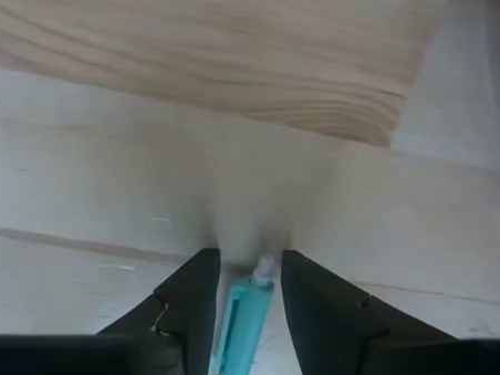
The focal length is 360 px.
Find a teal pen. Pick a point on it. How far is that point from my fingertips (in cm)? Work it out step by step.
Where the fingertips would meet: at (249, 263), depth ~ 10.9 cm
Teal pen: at (251, 289), depth ~ 11.0 cm
Ahead = object depth - fingertip depth = 11.0 - 10.9 = 0.1 cm
Right of the fingertips ~ 0.1 cm
Down from the fingertips ~ 0.8 cm
Total distance = sqrt(ahead**2 + right**2 + down**2) = sqrt(0.1**2 + 0.1**2 + 0.8**2) = 0.8 cm
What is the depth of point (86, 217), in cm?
10.0
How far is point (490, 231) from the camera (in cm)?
11.1
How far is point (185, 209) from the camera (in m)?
0.101
